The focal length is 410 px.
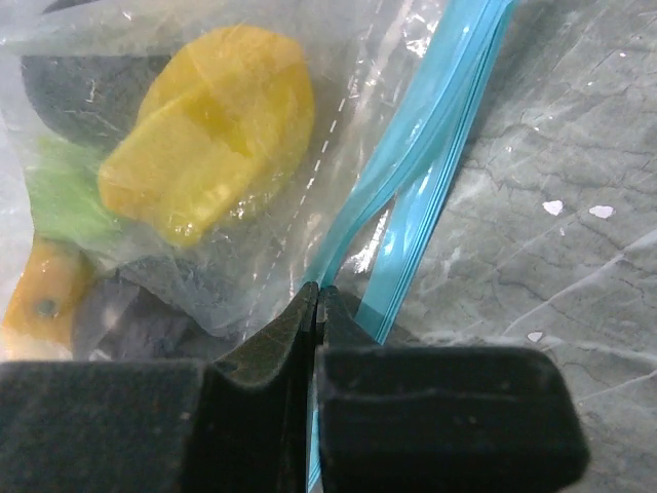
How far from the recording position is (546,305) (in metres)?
0.108

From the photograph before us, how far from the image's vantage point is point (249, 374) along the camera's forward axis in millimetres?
39

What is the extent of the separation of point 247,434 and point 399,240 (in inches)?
3.81

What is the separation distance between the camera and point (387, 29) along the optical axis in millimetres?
130

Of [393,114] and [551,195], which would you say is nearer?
[551,195]

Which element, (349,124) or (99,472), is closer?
(99,472)

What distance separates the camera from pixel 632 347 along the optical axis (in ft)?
0.316

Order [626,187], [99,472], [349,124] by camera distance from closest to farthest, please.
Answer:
[99,472] < [626,187] < [349,124]

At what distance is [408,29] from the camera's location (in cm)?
12.6

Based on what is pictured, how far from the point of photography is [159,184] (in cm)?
15.9

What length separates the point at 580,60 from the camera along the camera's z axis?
0.322ft

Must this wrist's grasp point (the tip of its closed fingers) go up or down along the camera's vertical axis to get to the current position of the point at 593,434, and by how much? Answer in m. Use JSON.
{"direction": "down", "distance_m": 0.033}

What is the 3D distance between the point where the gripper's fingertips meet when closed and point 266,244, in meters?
0.033

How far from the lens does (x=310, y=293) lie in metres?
0.132

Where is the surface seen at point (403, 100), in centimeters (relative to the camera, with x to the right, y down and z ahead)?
(2.2, -4.6, 12.8)

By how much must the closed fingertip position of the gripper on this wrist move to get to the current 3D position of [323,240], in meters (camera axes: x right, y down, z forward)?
(-0.002, -0.018, 0.002)

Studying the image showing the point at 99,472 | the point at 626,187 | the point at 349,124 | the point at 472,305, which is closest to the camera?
the point at 99,472

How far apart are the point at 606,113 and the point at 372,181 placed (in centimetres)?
6.8

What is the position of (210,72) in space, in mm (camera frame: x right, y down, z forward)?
(-44, -60, 140)

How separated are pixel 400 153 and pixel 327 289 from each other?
0.051 metres

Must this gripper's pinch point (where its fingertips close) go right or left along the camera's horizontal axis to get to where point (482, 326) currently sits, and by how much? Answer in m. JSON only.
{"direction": "right", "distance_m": 0.046}

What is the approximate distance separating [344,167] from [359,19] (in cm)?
5.0

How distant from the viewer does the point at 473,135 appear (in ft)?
0.380

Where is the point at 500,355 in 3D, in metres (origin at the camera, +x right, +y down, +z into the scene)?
(0.014, 0.010, 0.035)

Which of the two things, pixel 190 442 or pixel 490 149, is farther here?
pixel 490 149

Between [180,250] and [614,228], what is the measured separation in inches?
5.94

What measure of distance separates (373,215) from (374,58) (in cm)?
5.2
